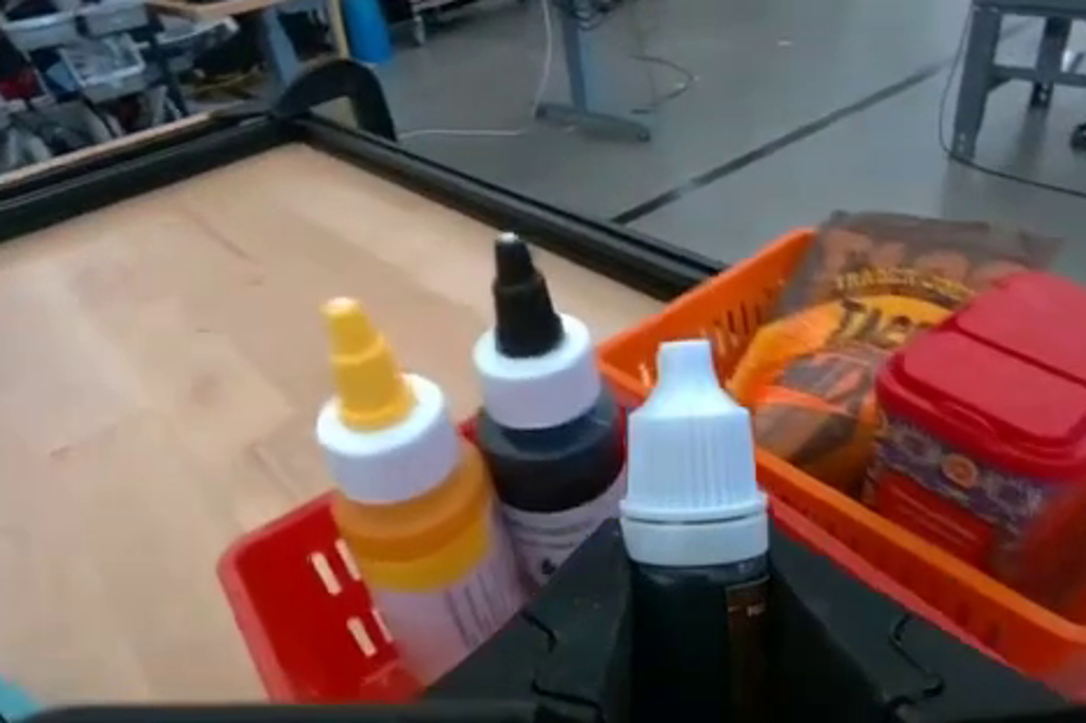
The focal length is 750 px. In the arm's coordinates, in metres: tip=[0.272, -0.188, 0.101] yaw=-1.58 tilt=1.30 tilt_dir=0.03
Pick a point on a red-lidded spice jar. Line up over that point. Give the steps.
Red-lidded spice jar: pixel (1026, 417)
Spot straight below the gripper: (682, 546)
Error right in the image ≈ 0.072 m
Error up in the image ≈ 0.045 m
Image right, in the arm's axes = (cos(yaw), sin(yaw)) = (cos(-1.58), sin(-1.58)) = (-0.009, -1.000)
Image up, in the arm's axes = (-sin(yaw), cos(yaw)) = (1.000, -0.009)
Move = error right × image right + error up × image up = 0.072 × (-0.009, -1.000) + 0.045 × (1.000, -0.009) = (0.044, -0.072) m
Target = tip + move = (0.272, -0.188) + (0.044, -0.072) = (0.316, -0.260) m
Length of the move = √(0.044² + (-0.072)²) = 0.084 m
Lined up before moving (within 0.02 m)? 0.084 ≥ 0.02, so no
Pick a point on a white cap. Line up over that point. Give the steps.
White cap: pixel (694, 545)
Spot straight below the gripper: (682, 546)
Error right in the image ≈ 0.002 m
Error up in the image ≈ -0.015 m
Image right, in the arm's axes = (cos(yaw), sin(yaw)) = (cos(-1.58), sin(-1.58)) = (-0.009, -1.000)
Image up, in the arm's axes = (-sin(yaw), cos(yaw)) = (1.000, -0.009)
Move = error right × image right + error up × image up = 0.002 × (-0.009, -1.000) + (-0.015) × (1.000, -0.009) = (-0.015, -0.002) m
Target = tip + move = (0.272, -0.188) + (-0.015, -0.002) = (0.257, -0.190) m
Length of the move = √((-0.015)² + (-0.002)²) = 0.015 m
Lined up before moving (within 0.02 m)? 0.015 < 0.02, so yes
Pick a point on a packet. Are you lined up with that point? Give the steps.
Packet: pixel (861, 303)
Spot straight below the gripper: (682, 546)
Error right in the image ≈ 0.069 m
Error up in the image ≈ 0.152 m
Image right, in the arm's axes = (cos(yaw), sin(yaw)) = (cos(-1.58), sin(-1.58)) = (-0.009, -1.000)
Image up, in the arm's axes = (-sin(yaw), cos(yaw)) = (1.000, -0.009)
Move = error right × image right + error up × image up = 0.069 × (-0.009, -1.000) + 0.152 × (1.000, -0.009) = (0.151, -0.070) m
Target = tip + move = (0.272, -0.188) + (0.151, -0.070) = (0.423, -0.258) m
Length of the move = √(0.151² + (-0.070)²) = 0.166 m
Lined up (within 0.02 m)? 0.166 ≥ 0.02, so no
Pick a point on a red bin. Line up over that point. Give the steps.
Red bin: pixel (287, 593)
Spot straight below the gripper: (682, 546)
Error right in the image ≈ -0.101 m
Error up in the image ≈ 0.051 m (measured parallel to the ground, though from here the point appears below the landing spot)
Image right, in the arm's axes = (cos(yaw), sin(yaw)) = (cos(-1.58), sin(-1.58)) = (-0.009, -1.000)
Image up, in the arm's axes = (-sin(yaw), cos(yaw)) = (1.000, -0.009)
Move = error right × image right + error up × image up = -0.101 × (-0.009, -1.000) + 0.051 × (1.000, -0.009) = (0.052, 0.101) m
Target = tip + move = (0.272, -0.188) + (0.052, 0.101) = (0.324, -0.087) m
Length of the move = √(0.052² + 0.101²) = 0.114 m
Lined up before moving (within 0.02 m)? 0.114 ≥ 0.02, so no
